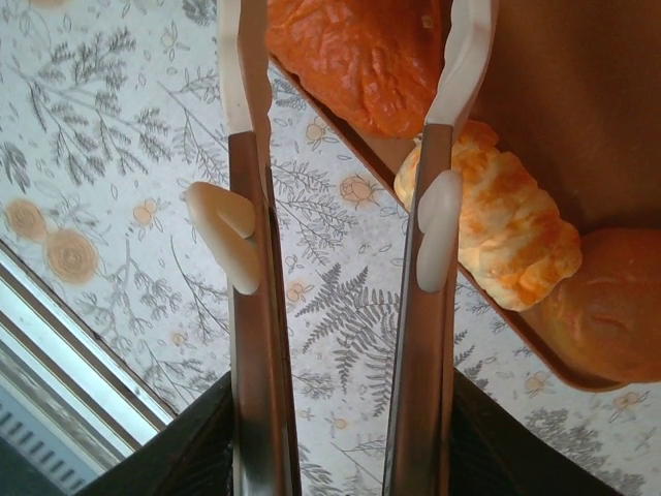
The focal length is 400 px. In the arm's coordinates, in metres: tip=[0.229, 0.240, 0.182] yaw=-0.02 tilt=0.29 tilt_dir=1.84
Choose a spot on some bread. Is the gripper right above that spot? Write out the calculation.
Bread: pixel (600, 315)
Where the gripper would land: (359, 249)
Offset right in the image ~ 0.132 m
Offset up in the image ~ -0.028 m
Image right, in the arm's axes = (cos(yaw), sin(yaw)) = (cos(-0.02), sin(-0.02)) = (1.000, -0.020)
Image up, in the arm's axes = (-sin(yaw), cos(yaw)) = (0.020, 1.000)
Move = offset right * image right + offset up * image up = 0.132 * (1.000, -0.020) + (-0.028) * (0.020, 1.000) = (0.131, -0.031) m
Goal = tip + move = (0.229, 0.240) + (0.131, -0.031) = (0.360, 0.209) m
Distance to move = sqrt(0.131**2 + (-0.031)**2) = 0.135 m
Lined up (within 0.02 m)? 0.135 >= 0.02, so no
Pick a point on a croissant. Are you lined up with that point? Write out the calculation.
Croissant: pixel (517, 247)
Where the gripper would land: (359, 249)
Offset right in the image ~ 0.083 m
Offset up in the image ~ 0.011 m
Image right, in the arm's axes = (cos(yaw), sin(yaw)) = (cos(-0.02), sin(-0.02)) = (1.000, -0.020)
Image up, in the arm's axes = (-sin(yaw), cos(yaw)) = (0.020, 1.000)
Move = offset right * image right + offset up * image up = 0.083 * (1.000, -0.020) + 0.011 * (0.020, 1.000) = (0.083, 0.009) m
Goal = tip + move = (0.229, 0.240) + (0.083, 0.009) = (0.312, 0.249) m
Distance to move = sqrt(0.083**2 + 0.009**2) = 0.083 m
Lined up (within 0.02 m)? 0.083 >= 0.02, so no
